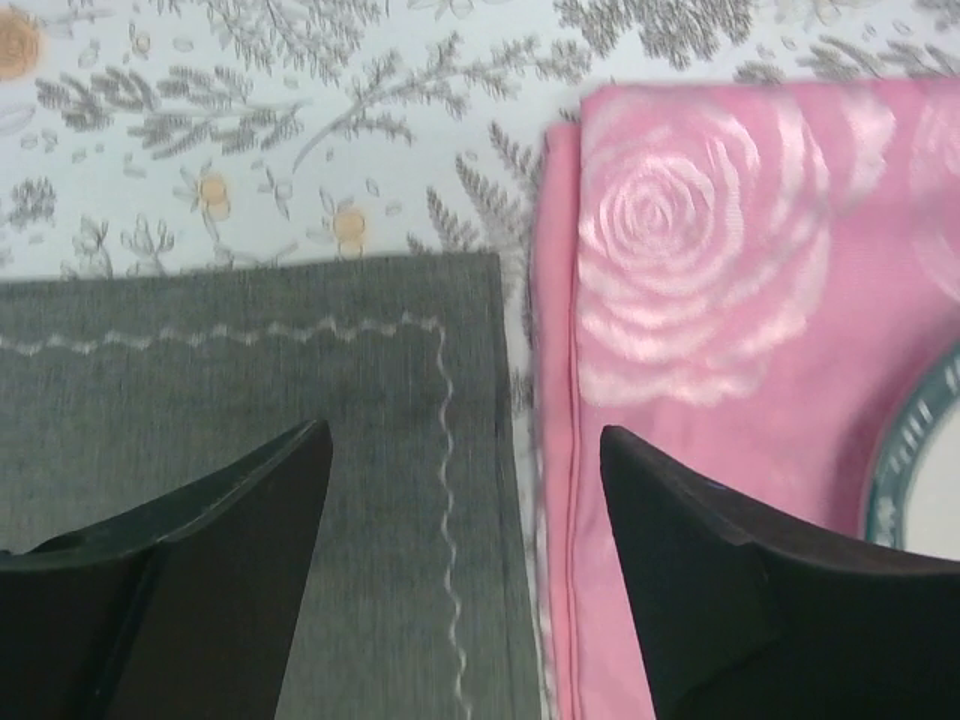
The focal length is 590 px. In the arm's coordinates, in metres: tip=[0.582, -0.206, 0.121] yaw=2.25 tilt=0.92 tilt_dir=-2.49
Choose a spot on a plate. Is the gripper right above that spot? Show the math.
Plate: at (915, 483)
Spot straight below the gripper: (457, 418)
Offset right in the image ≈ 0.180 m
Offset up in the image ≈ -0.025 m
Image right, in the arm's axes = (cos(yaw), sin(yaw)) = (cos(2.25), sin(2.25)) = (-0.628, 0.778)
Image up, in the arm's axes = (-sin(yaw), cos(yaw)) = (-0.778, -0.628)
Move = offset right * image right + offset up * image up = 0.180 * (-0.628, 0.778) + (-0.025) * (-0.778, -0.628) = (-0.094, 0.156) m
Goal = tip + move = (0.582, -0.206) + (-0.094, 0.156) = (0.488, -0.050) m
Distance to move = sqrt((-0.094)^2 + 0.156^2) = 0.182 m
Lined up (within 0.02 m)? 0.182 >= 0.02, so no
